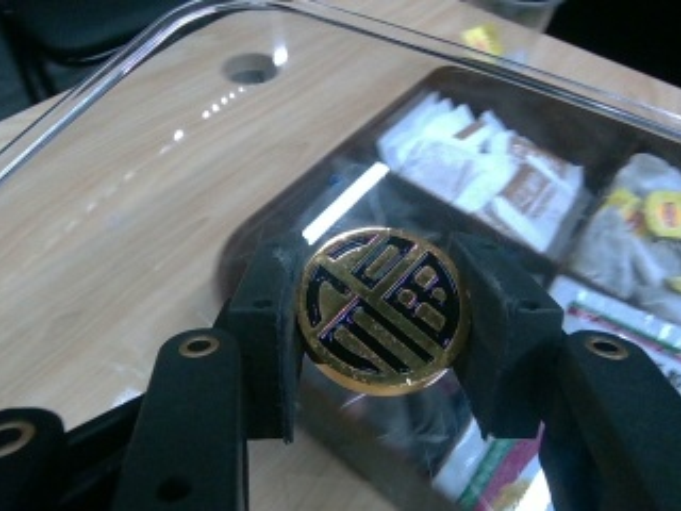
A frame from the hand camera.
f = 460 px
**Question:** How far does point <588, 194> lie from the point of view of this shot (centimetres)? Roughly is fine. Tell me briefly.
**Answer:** Judging by eye, point <588, 194> is 31 centimetres from the camera.

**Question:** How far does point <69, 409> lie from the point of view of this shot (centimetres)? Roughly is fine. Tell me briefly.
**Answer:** Judging by eye, point <69, 409> is 22 centimetres from the camera.

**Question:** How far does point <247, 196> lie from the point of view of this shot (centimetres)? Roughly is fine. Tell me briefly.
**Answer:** Judging by eye, point <247, 196> is 31 centimetres from the camera.

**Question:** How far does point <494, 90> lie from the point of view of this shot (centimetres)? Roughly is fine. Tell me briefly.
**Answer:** Judging by eye, point <494, 90> is 32 centimetres from the camera.

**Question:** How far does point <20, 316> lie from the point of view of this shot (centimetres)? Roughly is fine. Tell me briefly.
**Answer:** Judging by eye, point <20, 316> is 25 centimetres from the camera.

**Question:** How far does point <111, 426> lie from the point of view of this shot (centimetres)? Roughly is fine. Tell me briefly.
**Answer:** Judging by eye, point <111, 426> is 7 centimetres from the camera.

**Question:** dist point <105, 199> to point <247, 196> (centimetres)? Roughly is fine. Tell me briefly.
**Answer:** The 3D distance between point <105, 199> and point <247, 196> comes to 9 centimetres.

